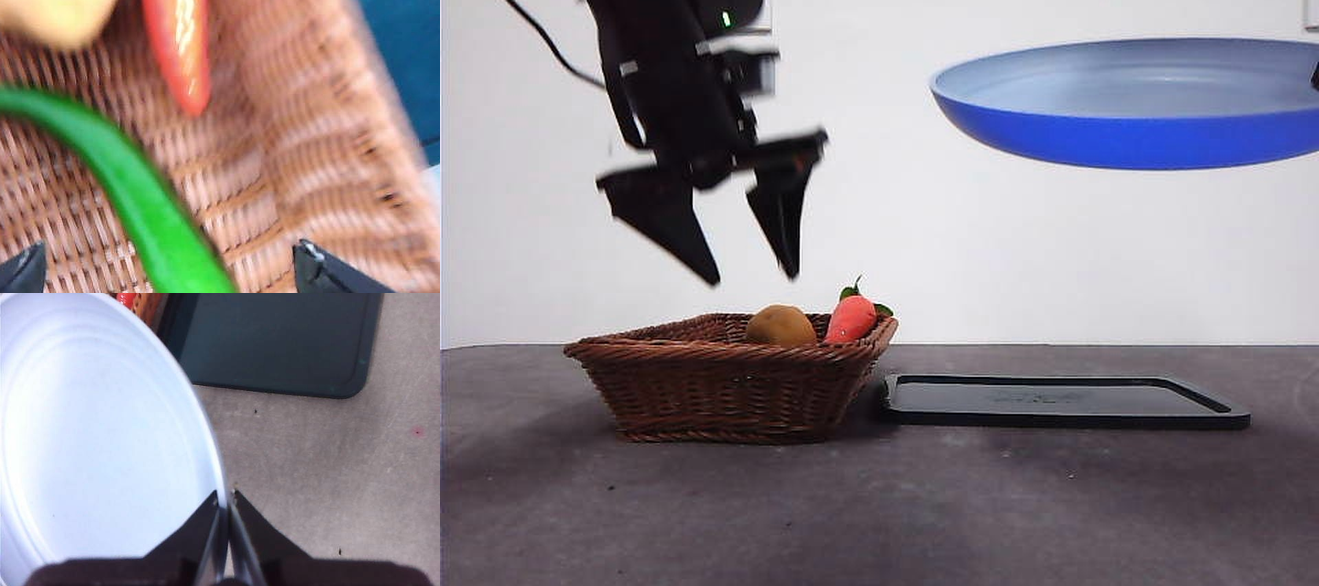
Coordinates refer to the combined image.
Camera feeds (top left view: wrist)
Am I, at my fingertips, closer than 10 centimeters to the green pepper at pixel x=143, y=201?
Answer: yes
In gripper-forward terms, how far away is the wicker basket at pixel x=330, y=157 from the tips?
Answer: about 7.4 centimeters
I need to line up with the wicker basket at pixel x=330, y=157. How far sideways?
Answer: right: 6.4 centimeters
